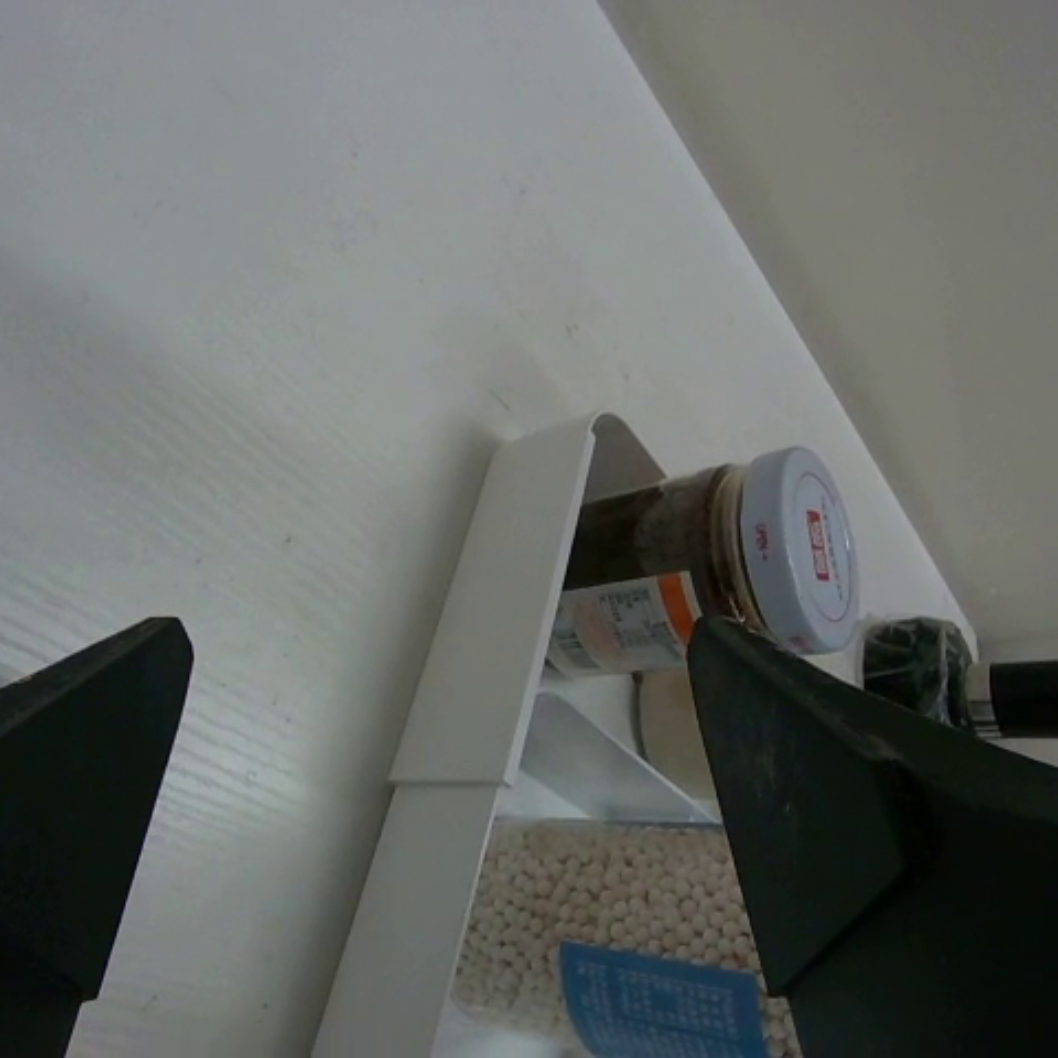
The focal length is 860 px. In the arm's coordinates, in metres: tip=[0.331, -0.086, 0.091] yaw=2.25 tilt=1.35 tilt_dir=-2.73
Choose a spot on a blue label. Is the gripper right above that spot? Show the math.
Blue label: pixel (633, 1003)
Where the gripper would land: (183, 690)
Offset right in the image ≈ 0.086 m
Offset up in the image ≈ -0.069 m
Image right, in the arm's axes = (cos(yaw), sin(yaw)) = (cos(2.25), sin(2.25)) = (-0.628, 0.778)
Image up, in the arm's axes = (-sin(yaw), cos(yaw)) = (-0.778, -0.628)
Move = offset right * image right + offset up * image up = 0.086 * (-0.628, 0.778) + (-0.069) * (-0.778, -0.628) = (0.000, 0.110) m
New position = tip + move = (0.331, -0.086) + (0.000, 0.110) = (0.331, 0.024) m
Length of the move = sqrt(0.000^2 + 0.110^2) = 0.110 m
Lined up (within 0.02 m)? 0.110 >= 0.02, so no
